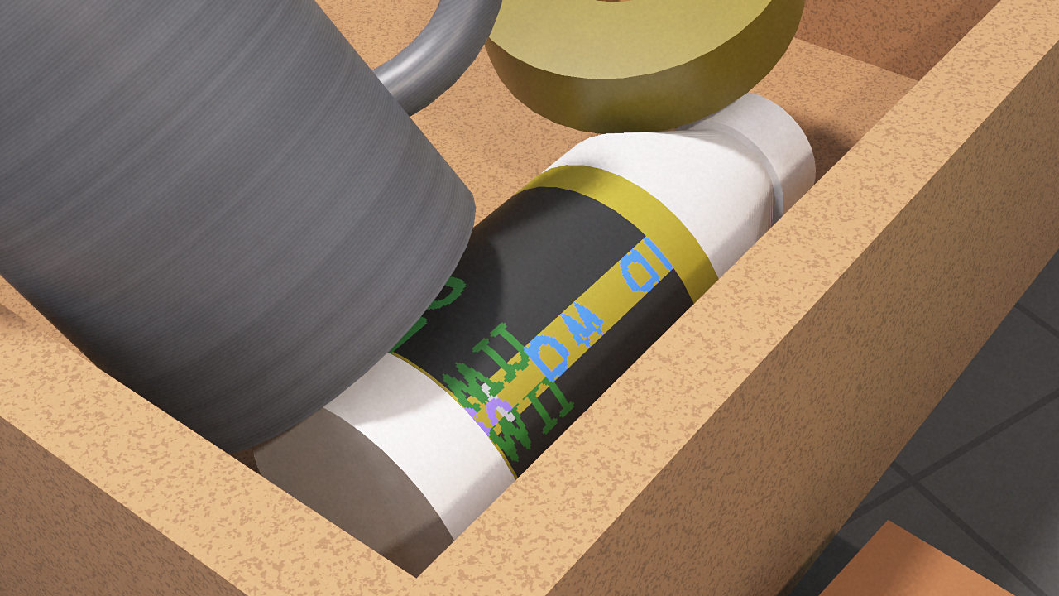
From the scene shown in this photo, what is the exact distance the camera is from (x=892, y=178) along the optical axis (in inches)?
8.74

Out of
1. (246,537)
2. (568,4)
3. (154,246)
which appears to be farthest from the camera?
(568,4)

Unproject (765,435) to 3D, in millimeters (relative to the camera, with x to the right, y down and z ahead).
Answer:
(35, 20, 208)

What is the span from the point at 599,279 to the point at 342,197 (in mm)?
54

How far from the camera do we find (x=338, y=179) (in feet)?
0.681

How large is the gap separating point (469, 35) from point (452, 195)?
1.07 inches

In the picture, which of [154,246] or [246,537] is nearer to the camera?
[246,537]

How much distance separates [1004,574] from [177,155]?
0.538 feet

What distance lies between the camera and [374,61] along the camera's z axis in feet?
1.265

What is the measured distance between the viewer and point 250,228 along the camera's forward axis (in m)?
0.201

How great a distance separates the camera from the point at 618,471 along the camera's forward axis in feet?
0.590

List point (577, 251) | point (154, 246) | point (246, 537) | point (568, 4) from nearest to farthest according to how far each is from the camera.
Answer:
point (246, 537) < point (154, 246) < point (577, 251) < point (568, 4)

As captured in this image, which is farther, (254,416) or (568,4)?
(568,4)

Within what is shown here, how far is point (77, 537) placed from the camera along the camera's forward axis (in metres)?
0.202

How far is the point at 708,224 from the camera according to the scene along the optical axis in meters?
0.258

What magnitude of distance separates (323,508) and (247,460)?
4.4 cm

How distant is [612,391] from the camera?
0.624 ft

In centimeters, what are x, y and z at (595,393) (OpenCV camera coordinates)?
(1.1, 1.6, 23.7)

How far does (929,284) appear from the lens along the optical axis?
0.246 meters

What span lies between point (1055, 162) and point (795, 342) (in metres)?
0.113

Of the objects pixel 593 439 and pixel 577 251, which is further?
pixel 577 251

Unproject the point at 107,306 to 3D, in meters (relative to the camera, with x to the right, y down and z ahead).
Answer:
(-0.062, 0.001, 0.205)

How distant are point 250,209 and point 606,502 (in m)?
0.067
